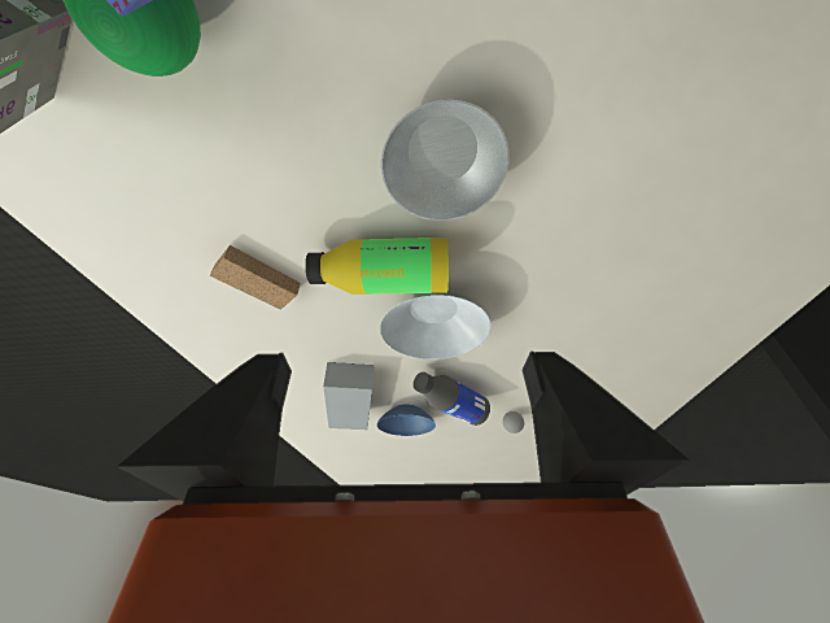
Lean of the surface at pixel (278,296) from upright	90 degrees
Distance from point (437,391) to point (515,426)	9 inches
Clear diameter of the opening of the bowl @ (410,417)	4 inches
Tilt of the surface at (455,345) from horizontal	44 degrees
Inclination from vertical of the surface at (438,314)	90 degrees
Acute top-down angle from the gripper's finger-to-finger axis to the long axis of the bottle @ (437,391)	47 degrees
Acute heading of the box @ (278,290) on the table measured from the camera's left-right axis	45 degrees
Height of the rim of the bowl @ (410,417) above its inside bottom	1 inch
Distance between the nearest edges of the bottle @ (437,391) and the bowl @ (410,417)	2 inches
